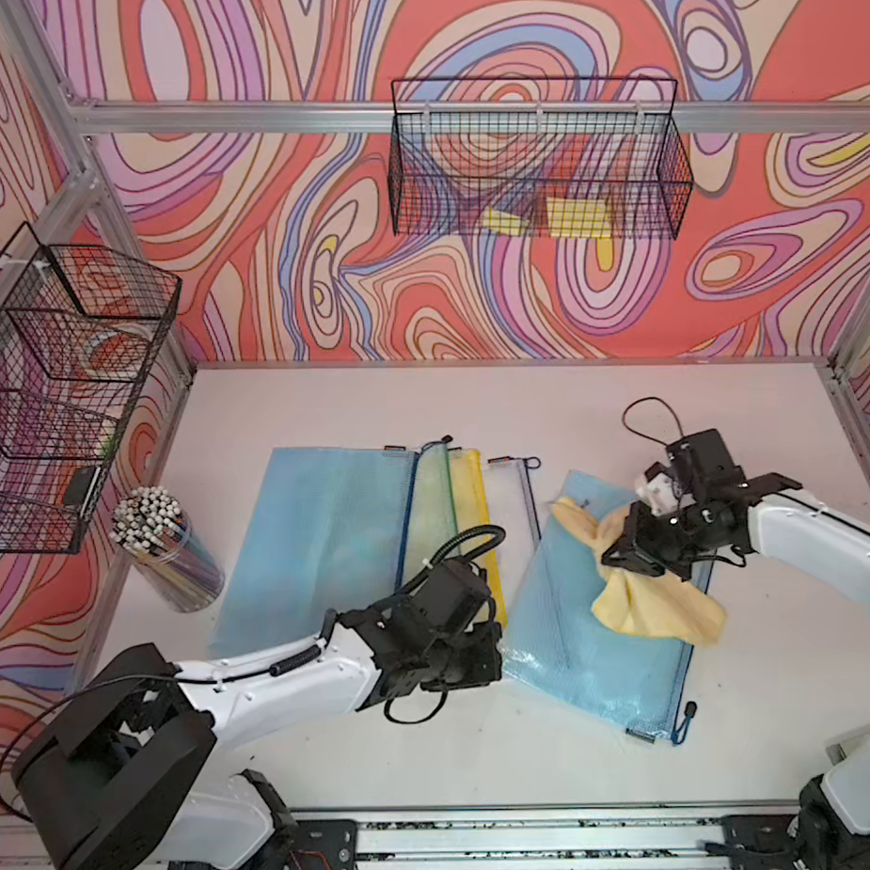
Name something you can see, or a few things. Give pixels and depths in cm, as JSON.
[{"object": "white blue-zip document bag", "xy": [514, 485], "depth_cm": 106.8}, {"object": "blue document bag", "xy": [322, 535], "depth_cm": 101.3}, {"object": "yellow sponge in basket", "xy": [582, 212], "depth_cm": 93.0}, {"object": "yellow document bag", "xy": [468, 489], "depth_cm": 105.2}, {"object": "clear pencil holder cup", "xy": [151, 527], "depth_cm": 80.9}, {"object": "green zip document bag", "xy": [432, 521], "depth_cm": 101.2}]
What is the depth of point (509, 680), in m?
0.862
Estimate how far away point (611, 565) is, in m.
0.880
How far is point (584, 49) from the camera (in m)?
0.879
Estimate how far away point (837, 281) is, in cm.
115.0
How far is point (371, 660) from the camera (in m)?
0.594
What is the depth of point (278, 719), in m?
0.522
